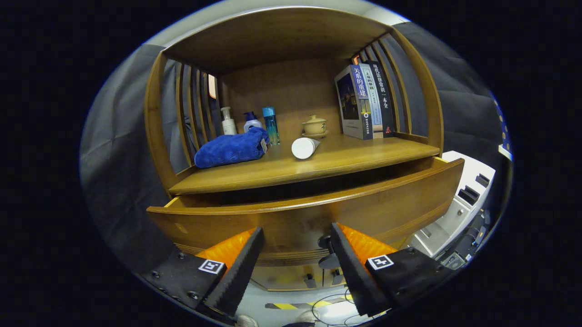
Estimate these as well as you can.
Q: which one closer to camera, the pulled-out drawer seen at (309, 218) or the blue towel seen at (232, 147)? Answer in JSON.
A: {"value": "pulled-out drawer"}
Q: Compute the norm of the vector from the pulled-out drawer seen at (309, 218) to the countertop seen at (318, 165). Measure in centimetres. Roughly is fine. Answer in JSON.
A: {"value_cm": 12}
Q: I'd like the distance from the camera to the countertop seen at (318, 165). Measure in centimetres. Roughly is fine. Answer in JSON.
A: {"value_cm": 24}
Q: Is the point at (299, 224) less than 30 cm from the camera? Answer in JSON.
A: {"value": true}
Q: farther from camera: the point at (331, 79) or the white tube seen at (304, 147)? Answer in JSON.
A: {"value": "point at (331, 79)"}
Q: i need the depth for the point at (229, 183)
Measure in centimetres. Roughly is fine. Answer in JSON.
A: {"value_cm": 23}
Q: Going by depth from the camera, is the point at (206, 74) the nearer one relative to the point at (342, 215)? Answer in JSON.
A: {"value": false}
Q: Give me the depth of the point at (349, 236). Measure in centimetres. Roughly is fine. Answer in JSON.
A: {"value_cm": 11}
